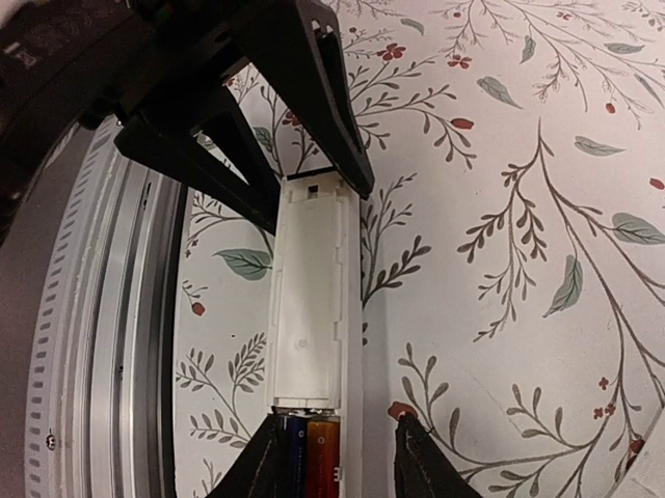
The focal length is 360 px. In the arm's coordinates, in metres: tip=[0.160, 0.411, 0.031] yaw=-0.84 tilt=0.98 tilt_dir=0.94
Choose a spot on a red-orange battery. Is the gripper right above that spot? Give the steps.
Red-orange battery: at (322, 485)
Spot straight below the gripper: (340, 427)
Offset right in the picture ≈ -0.005 m
Offset up in the picture ≈ -0.018 m
Picture right, in the arm's axes = (cos(yaw), sin(yaw)) = (cos(-0.84), sin(-0.84)) = (0.667, -0.745)
Picture up, in the arm's axes = (-sin(yaw), cos(yaw)) = (0.745, 0.667)
Move = offset right · picture right + offset up · picture up = -0.005 · (0.667, -0.745) + (-0.018) · (0.745, 0.667) = (-0.017, -0.008) m
New position = tip + move = (0.160, 0.411) + (-0.017, -0.008) = (0.143, 0.403) m
Length of the move = √((-0.017)² + (-0.008)²) = 0.019 m
Lined up (within 0.02 m)? 0.019 < 0.02, so yes
